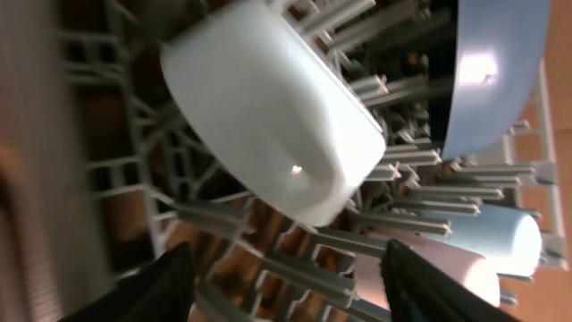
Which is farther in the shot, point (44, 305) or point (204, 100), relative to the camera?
point (44, 305)

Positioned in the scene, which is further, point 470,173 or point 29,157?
point 470,173

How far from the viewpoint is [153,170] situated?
177mm

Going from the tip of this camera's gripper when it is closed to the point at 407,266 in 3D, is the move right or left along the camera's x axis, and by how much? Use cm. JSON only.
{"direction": "right", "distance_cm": 3.3}

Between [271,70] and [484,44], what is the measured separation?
5.05 inches

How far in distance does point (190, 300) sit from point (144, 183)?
3.61 inches

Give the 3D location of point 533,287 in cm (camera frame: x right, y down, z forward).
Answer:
(41.1, 21.0, 47.4)

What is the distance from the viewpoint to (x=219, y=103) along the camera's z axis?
109 mm

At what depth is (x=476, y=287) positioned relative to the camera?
0.694 feet

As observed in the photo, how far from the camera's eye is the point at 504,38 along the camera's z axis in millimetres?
158

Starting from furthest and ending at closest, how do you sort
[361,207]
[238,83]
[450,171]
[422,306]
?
[450,171] → [361,207] → [238,83] → [422,306]

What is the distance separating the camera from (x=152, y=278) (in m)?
0.072

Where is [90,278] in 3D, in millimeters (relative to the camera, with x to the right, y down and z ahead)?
(-106, 66, 159)

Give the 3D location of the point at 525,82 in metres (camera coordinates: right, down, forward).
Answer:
(0.147, -0.047, 0.174)

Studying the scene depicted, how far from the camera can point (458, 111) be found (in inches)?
6.80

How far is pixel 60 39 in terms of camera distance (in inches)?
6.13

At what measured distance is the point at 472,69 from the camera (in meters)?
0.160

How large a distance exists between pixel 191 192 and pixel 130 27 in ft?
0.350

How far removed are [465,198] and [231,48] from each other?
29.3cm

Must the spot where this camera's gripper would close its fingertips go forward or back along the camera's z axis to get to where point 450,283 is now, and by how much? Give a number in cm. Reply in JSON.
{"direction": "back", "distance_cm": 3.0}

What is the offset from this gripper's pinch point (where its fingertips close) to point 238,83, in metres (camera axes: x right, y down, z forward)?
(-0.017, -0.063, 0.013)

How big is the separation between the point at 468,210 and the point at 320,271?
17.9 centimetres

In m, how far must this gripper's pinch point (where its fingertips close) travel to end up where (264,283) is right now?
0.144

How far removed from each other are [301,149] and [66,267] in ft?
0.475

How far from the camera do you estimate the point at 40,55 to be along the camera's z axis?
5.96 inches

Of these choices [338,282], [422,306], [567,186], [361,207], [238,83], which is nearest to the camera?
[422,306]

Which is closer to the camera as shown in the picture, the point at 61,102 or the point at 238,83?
the point at 238,83
